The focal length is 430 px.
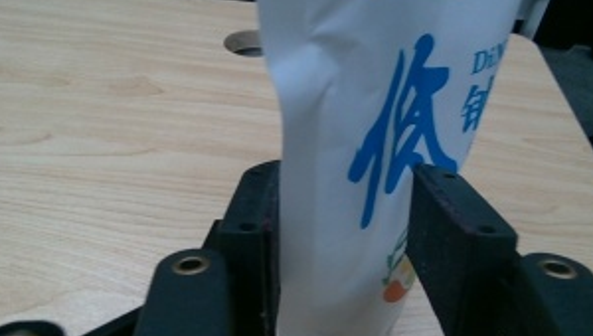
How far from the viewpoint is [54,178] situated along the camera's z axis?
0.781ft

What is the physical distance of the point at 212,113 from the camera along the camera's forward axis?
0.288 metres

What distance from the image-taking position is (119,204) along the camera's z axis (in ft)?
0.738

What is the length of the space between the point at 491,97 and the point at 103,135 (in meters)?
0.269

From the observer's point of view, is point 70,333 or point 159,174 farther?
point 159,174

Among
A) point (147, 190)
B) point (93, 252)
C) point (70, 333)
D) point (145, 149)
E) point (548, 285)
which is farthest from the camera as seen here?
point (145, 149)

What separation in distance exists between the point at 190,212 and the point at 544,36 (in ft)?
5.751

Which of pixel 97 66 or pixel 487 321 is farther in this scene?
pixel 97 66

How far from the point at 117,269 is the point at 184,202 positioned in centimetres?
4.8

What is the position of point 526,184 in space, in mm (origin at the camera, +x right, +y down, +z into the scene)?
(136, 10, 247)

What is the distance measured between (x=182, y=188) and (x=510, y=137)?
21.1cm

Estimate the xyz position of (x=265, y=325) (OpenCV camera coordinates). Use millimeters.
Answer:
(-5, 28, 77)

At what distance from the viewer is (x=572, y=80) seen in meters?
1.559

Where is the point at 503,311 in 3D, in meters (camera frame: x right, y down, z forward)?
(0.036, 0.025, 0.072)

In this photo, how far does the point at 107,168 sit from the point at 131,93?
77mm

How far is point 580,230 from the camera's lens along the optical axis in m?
0.221

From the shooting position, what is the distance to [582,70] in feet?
5.291

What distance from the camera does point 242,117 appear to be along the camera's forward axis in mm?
285

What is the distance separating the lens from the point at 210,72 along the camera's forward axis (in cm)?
32.8

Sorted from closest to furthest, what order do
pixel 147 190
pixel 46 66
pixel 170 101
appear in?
pixel 147 190 → pixel 170 101 → pixel 46 66

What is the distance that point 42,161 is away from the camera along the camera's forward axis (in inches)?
9.75

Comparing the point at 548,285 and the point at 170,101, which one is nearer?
the point at 548,285
